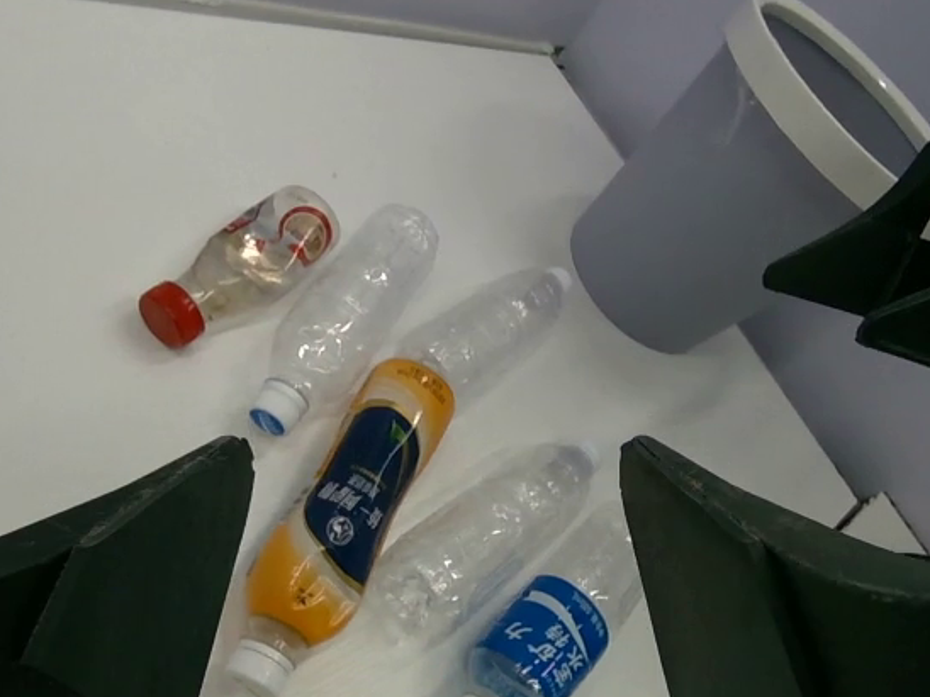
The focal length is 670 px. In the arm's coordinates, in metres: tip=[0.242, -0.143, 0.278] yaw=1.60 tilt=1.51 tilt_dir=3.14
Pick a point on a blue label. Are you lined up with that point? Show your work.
Blue label: pixel (352, 501)
Spot straight below the gripper: (195, 659)
Gap right in the picture ≈ 0.057 m
Gap up in the picture ≈ 0.078 m
Picture right, in the arm's axes = (cos(yaw), sin(yaw)) = (cos(1.60), sin(1.60)) = (-0.029, 1.000)
Picture up, in the arm's axes = (-sin(yaw), cos(yaw)) = (-1.000, -0.029)
Move = gap right × picture right + gap up × picture up = 0.057 × (-0.029, 1.000) + 0.078 × (-1.000, -0.029) = (-0.080, 0.055) m
New position = tip + move = (0.242, -0.143) + (-0.080, 0.055) = (0.162, -0.088) m
Distance to move = √((-0.080)² + 0.055²) = 0.097 m
Lined up (within 0.02 m)? 0.097 ≥ 0.02, so no
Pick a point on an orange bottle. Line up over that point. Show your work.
Orange bottle: pixel (308, 577)
Spot straight below the gripper: (195, 659)
Gap right in the picture ≈ 0.038 m
Gap up in the picture ≈ 0.034 m
Picture right, in the arm's axes = (cos(yaw), sin(yaw)) = (cos(1.60), sin(1.60)) = (-0.029, 1.000)
Picture up, in the arm's axes = (-sin(yaw), cos(yaw)) = (-1.000, -0.029)
Move = gap right × picture right + gap up × picture up = 0.038 × (-0.029, 1.000) + 0.034 × (-1.000, -0.029) = (-0.035, 0.037) m
New position = tip + move = (0.242, -0.143) + (-0.035, 0.037) = (0.207, -0.106) m
Distance to move = √((-0.035)² + 0.037²) = 0.051 m
Already lined up (within 0.02 m)? 0.051 ≥ 0.02, so no
